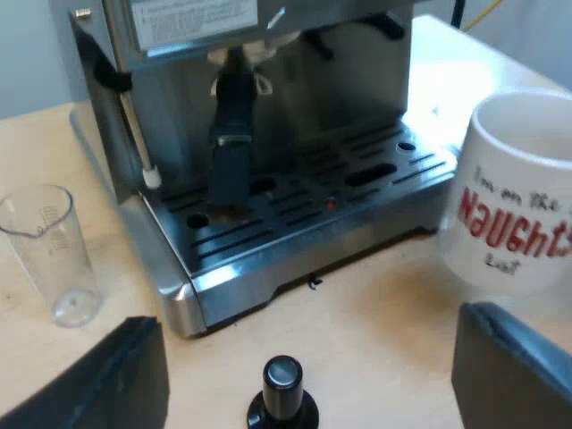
(1) Looking at this photo, what's the depth of pixel x=85, y=416 in m?
Solution: 0.080 m
(2) How far back from the lens is the dark handle at x=232, y=134 in m?
Solution: 0.294 m
(3) how much behind the tamper at x=282, y=393 is pixel x=353, y=323
[m]
Solution: 0.116 m
(4) Depth estimate for pixel x=441, y=196, please. [m]
Solution: 0.490 m
(5) pixel x=553, y=152 or the espresso machine at x=357, y=98 nearer to camera
Solution: pixel x=553, y=152
(6) Would you say pixel x=431, y=309 or pixel x=417, y=77 is farther from the camera?
Solution: pixel x=417, y=77
